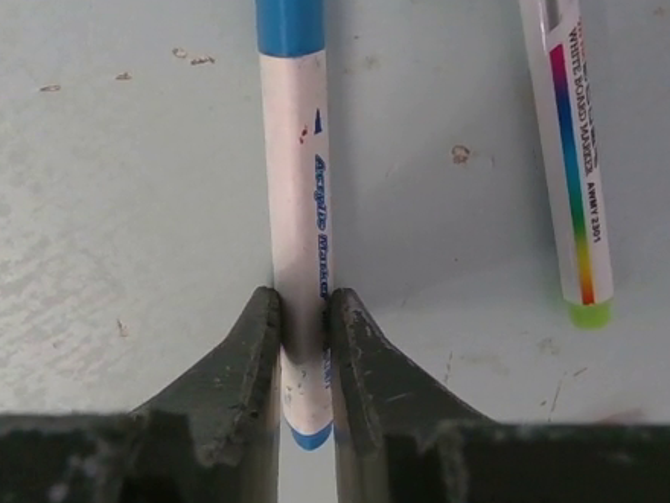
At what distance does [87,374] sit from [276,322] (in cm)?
6.4

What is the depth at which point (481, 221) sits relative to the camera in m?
0.146

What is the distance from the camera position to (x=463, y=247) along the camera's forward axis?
0.488ft

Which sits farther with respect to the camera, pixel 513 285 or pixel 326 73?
pixel 513 285

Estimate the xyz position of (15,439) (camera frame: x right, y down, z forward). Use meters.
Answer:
(-0.017, 0.010, 0.034)

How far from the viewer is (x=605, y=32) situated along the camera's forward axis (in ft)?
0.424

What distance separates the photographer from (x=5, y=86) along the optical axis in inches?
5.03

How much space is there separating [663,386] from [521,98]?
85 millimetres

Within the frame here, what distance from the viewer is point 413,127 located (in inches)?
5.36

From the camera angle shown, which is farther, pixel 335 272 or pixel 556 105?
pixel 335 272

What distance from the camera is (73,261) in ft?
0.477

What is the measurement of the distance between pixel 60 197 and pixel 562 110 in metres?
0.105

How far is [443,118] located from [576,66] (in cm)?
2.7

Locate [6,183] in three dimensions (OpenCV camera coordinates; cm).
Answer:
(-7.0, -1.5, 13.7)

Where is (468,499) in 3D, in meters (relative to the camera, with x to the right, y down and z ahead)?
(0.007, 0.012, 0.033)

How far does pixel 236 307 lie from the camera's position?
6.01 inches

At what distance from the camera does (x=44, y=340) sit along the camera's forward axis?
15.4cm

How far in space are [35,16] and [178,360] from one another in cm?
8.3

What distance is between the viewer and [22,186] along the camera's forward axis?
0.451ft

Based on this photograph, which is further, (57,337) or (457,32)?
(57,337)

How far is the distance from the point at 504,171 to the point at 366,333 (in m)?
0.053
